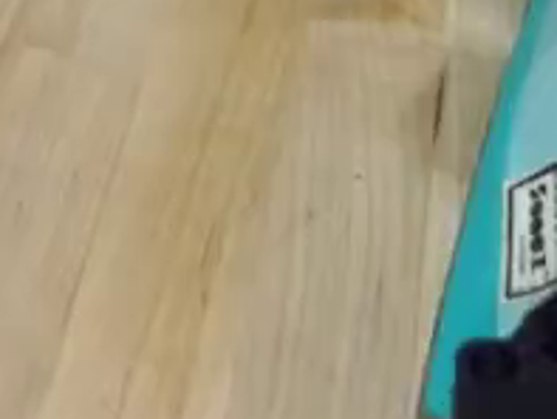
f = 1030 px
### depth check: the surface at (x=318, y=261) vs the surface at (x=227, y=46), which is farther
the surface at (x=227, y=46)

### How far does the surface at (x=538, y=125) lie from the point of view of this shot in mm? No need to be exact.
about 255 millimeters

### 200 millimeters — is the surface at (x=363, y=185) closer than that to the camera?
no

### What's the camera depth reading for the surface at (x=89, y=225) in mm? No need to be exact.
about 299 millimeters

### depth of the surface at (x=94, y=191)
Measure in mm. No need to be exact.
about 306 millimeters

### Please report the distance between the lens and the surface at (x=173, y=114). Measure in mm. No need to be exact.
about 322 millimeters

